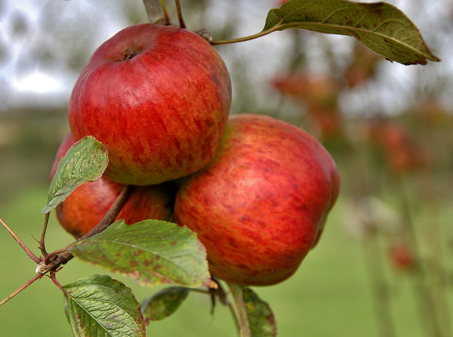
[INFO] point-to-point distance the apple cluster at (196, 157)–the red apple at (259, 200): 36 mm
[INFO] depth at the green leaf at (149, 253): 270 mm
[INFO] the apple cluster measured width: 134 mm
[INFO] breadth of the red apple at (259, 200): 79 mm
